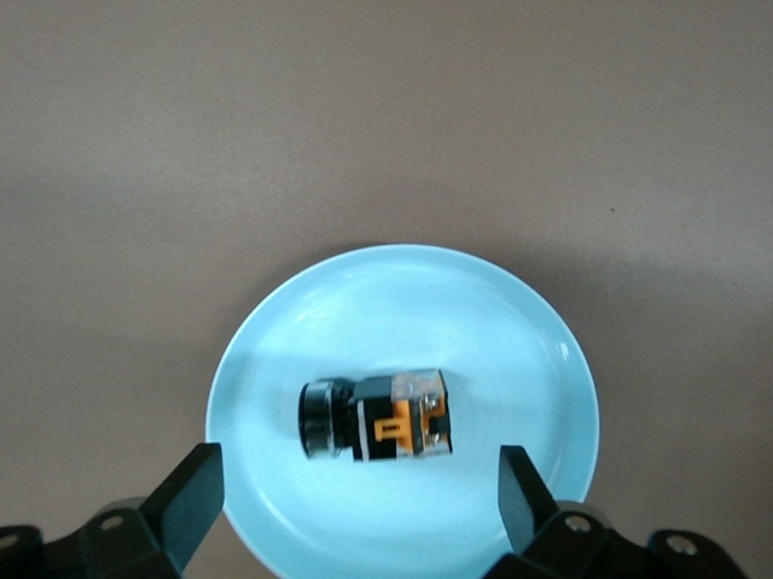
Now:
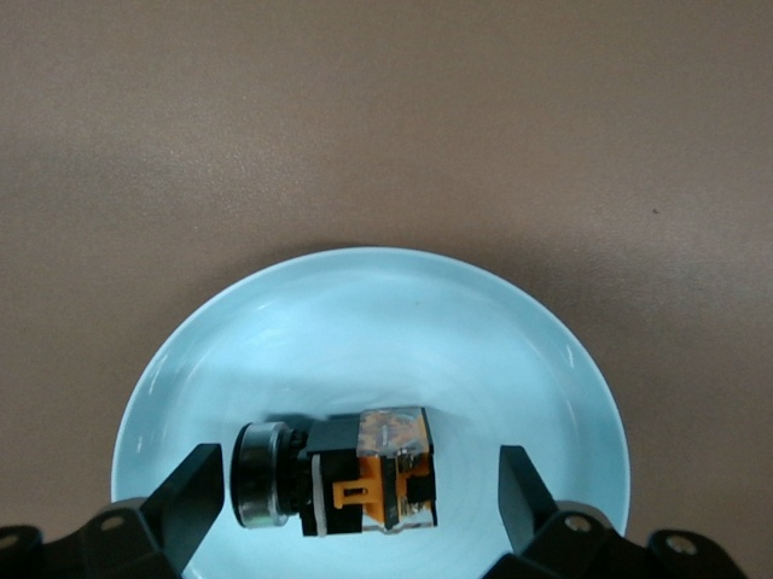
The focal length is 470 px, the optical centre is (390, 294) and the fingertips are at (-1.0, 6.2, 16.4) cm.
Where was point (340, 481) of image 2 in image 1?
[380, 420]
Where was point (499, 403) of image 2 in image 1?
[498, 364]
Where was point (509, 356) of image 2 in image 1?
[505, 327]
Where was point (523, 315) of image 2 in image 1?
[515, 295]
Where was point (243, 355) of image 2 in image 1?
[298, 332]
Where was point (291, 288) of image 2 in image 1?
[334, 279]
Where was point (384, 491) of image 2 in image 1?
[412, 427]
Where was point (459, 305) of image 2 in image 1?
[464, 288]
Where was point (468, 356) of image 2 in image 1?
[473, 328]
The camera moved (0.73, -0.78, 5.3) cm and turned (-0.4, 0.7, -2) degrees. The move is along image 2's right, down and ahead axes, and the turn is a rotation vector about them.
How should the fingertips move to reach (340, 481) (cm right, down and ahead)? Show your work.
Match in image 1: (380, 420)
Lens distortion: small
With the camera's turn undone = (380, 420) rotated by (0.4, -0.7, 2) degrees = (370, 416)
Parallax in y = 416 − 481 = -65 px
Pixels from centre = 416 − 294 = 122 px
Depth = (focal length × move down − pixels from centre × move ahead) ÷ parallax = (470 × (-0.78) − 122 × 5.3) ÷ (-65) = (-366.6 − 646.6) ÷ (-65) = -1013.2 ÷ (-65) = 15.6 cm
Right of the camera = (x − centre x) × depth ÷ focal length = (340 − 390) × 15.6 ÷ 470 = -1.7 cm
Down from the camera = (y − centre y) × depth ÷ focal length = (481 − 294) × 15.6 ÷ 470 = 6.2 cm
From the fingertips = (right, down, depth) − fingertips = (-1.7, 6.2, 15.6) − (-1.0, 6.2, 16.4) = (-0.7, 0.0, -0.8) cm
Between the fingers? yes
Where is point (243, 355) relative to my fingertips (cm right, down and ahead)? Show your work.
Match in image 1: (298, 332)
Lens distortion: small
With the camera's turn undone = (298, 332) rotated by (0.4, -0.7, 2) degrees = (291, 325)
Parallax in x = 291 − 243 = 48 px
Pixels from centre = 291 − 390 = -99 px
Depth = (focal length × move right − pixels from centre × move ahead) ÷ parallax = (470 × 0.73 − (-99) × 5.3) ÷ 48 = (343.1 − (-524.7)) ÷ 48 = 867.8 ÷ 48 = 18.1 cm
Right of the camera = (x − centre x) × depth ÷ focal length = (243 − 390) × 18.1 ÷ 470 = -5.7 cm
Down from the camera = (y − centre y) × depth ÷ focal length = (355 − 294) × 18.1 ÷ 470 = 2.3 cm
From the fingertips = (right, down, depth) − fingertips = (-5.7, 2.3, 18.1) − (-1.0, 6.2, 16.4) = (-4.7, -3.9, 1.7) cm
Between the fingers? no
